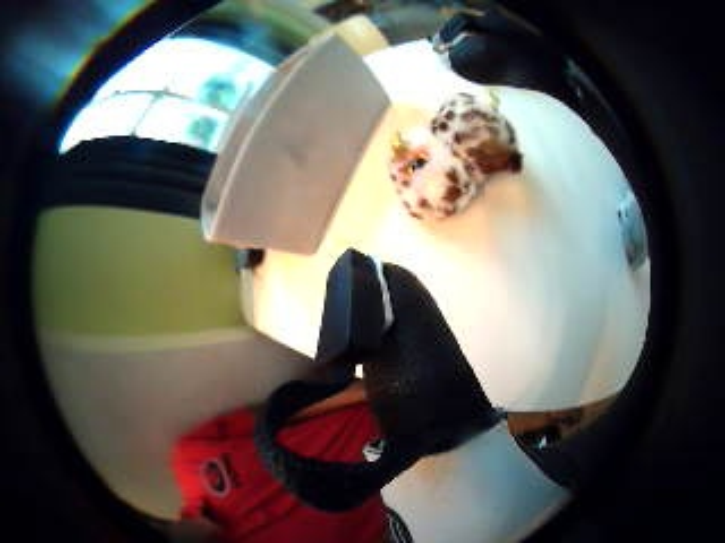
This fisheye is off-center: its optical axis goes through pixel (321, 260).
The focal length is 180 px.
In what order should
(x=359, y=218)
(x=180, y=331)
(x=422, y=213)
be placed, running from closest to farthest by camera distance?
(x=422, y=213), (x=359, y=218), (x=180, y=331)

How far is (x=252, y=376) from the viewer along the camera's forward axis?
16.31 inches

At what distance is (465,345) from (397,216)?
0.542 feet

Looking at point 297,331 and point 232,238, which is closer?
point 232,238

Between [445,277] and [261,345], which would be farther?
[261,345]

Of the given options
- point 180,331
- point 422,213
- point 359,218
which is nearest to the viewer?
point 422,213

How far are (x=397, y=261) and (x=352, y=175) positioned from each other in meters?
0.15

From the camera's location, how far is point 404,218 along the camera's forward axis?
0.20 metres

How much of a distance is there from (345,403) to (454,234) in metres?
0.50

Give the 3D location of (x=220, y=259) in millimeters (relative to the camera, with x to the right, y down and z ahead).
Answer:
(-317, -2, 504)

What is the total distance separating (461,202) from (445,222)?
37 millimetres

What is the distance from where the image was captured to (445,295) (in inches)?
6.21

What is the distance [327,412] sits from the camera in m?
0.37

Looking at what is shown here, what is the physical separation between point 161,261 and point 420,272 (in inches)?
23.07

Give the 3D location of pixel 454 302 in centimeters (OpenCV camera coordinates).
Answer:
(13.6, 4.4, 15.1)

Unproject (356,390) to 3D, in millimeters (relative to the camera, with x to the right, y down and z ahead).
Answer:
(102, 384, 432)

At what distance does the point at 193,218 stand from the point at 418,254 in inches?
23.34

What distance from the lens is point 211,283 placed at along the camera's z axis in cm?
47.8

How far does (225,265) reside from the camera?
20.23 inches

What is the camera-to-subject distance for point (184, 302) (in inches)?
16.30

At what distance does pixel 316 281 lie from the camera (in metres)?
0.28

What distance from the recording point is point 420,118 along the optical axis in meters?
0.18

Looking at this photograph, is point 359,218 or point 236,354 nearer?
point 359,218
